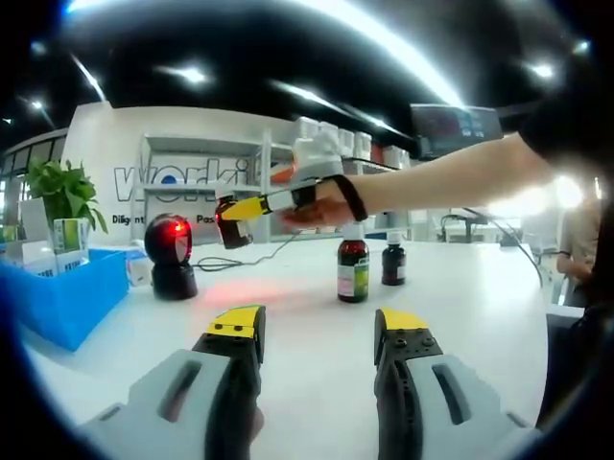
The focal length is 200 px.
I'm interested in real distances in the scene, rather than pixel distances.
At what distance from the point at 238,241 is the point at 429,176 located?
294mm

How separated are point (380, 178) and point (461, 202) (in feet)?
0.439

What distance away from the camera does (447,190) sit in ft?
0.780

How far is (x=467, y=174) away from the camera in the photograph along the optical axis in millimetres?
215

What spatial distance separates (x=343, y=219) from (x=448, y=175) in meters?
0.172

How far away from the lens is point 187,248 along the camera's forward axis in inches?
11.54

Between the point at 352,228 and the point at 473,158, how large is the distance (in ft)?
0.711

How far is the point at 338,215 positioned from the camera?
11.94 inches

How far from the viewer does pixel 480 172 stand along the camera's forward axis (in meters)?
0.202

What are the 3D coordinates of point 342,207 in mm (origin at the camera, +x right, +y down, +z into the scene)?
(45, -32, 295)

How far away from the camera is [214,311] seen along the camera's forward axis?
0.824ft

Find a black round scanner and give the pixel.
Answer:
[172,254]

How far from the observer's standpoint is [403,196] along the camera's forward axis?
27.0 centimetres

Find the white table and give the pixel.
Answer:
(307, 307)

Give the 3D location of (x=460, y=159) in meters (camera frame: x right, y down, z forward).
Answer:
(0.215, -0.101, 0.221)

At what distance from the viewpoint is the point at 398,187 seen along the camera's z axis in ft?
0.881
